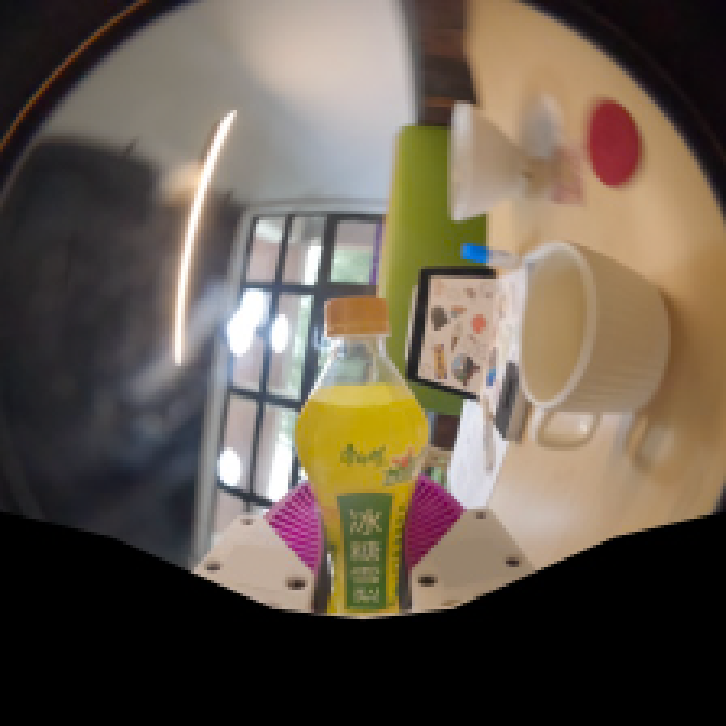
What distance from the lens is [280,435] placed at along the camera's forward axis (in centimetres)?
322.2

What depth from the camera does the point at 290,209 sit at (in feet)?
10.293

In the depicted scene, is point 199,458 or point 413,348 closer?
point 413,348

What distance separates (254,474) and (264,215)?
3379mm

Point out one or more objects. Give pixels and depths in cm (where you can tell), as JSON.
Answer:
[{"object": "pale table", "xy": [633, 439]}, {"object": "dark-framed window", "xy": [299, 267]}, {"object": "white mug", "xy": [597, 325]}, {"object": "green panel", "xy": [426, 179], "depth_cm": 98.4}, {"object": "red disc", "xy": [610, 137]}]

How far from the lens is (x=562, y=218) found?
0.709ft

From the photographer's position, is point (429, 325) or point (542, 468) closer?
point (542, 468)

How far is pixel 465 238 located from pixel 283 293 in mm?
2610

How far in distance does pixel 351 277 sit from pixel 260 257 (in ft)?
3.983

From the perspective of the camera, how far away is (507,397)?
0.323m

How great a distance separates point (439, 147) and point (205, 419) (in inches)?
146.41

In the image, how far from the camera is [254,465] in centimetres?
325.0

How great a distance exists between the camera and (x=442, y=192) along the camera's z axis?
984 millimetres

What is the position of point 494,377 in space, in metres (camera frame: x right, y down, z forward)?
(0.214, 0.027, 0.433)

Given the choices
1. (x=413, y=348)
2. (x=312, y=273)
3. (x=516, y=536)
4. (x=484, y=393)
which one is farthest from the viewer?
(x=312, y=273)

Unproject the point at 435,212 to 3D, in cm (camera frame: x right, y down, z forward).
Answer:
(28.7, -60.2, 100.6)

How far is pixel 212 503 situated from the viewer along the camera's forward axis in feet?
10.361

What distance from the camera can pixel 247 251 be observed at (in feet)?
10.535
